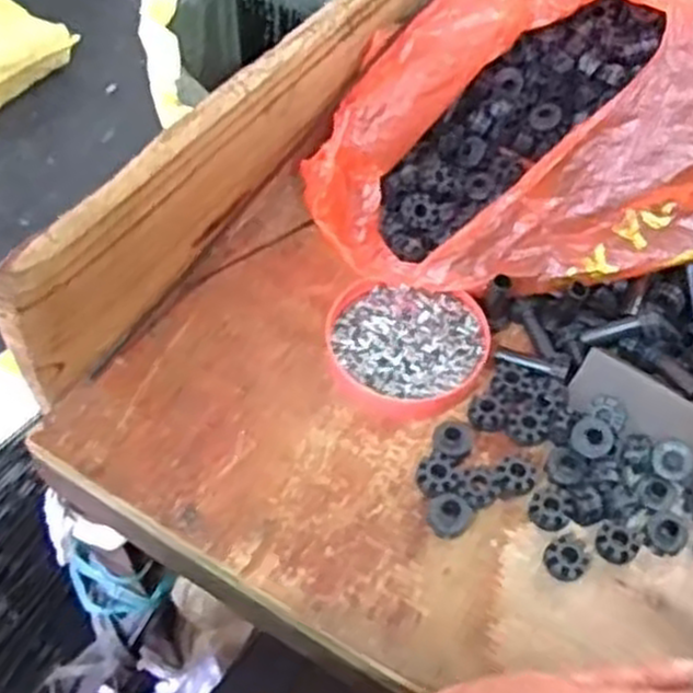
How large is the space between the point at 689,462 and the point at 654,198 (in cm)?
12.9

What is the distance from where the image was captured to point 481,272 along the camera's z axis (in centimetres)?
44.4

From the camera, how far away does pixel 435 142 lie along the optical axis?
0.51m

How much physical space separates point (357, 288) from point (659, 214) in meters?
0.16

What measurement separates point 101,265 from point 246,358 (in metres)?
0.09

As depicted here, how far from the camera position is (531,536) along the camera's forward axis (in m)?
0.39

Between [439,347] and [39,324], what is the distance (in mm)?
191

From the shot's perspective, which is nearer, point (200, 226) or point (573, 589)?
point (573, 589)

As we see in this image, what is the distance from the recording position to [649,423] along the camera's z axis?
1.374ft

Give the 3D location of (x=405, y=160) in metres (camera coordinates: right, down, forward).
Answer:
(0.035, -0.108, 0.503)

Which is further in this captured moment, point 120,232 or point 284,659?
point 284,659

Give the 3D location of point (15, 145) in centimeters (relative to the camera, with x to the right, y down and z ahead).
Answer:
(-66.9, -41.0, 180.9)

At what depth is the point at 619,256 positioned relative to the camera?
0.43m

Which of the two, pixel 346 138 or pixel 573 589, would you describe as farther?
pixel 346 138

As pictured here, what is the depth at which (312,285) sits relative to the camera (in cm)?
47.6

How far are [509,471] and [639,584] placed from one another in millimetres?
76

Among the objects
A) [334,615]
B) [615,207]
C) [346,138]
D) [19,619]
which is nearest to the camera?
[334,615]

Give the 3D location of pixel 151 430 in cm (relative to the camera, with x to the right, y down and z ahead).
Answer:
(-9.2, 4.0, 42.1)

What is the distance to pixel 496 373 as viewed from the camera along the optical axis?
0.43m

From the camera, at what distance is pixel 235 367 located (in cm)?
44.1

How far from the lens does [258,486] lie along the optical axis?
40.1cm

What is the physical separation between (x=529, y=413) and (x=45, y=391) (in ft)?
0.76

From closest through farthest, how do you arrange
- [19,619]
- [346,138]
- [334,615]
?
1. [334,615]
2. [346,138]
3. [19,619]
